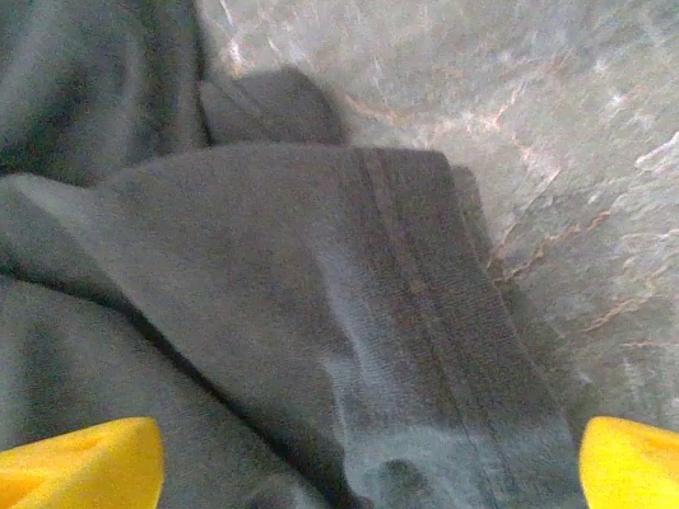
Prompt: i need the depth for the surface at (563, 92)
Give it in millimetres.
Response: Around 139 millimetres.

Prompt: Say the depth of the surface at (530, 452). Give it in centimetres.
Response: Around 11.9 centimetres.

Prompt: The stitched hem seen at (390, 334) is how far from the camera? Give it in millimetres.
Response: Around 127 millimetres.

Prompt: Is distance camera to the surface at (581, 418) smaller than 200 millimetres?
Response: Yes.

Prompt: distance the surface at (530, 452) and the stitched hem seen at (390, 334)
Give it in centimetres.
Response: Around 4.5 centimetres.

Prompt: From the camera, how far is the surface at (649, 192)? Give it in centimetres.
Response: Around 13.2 centimetres.

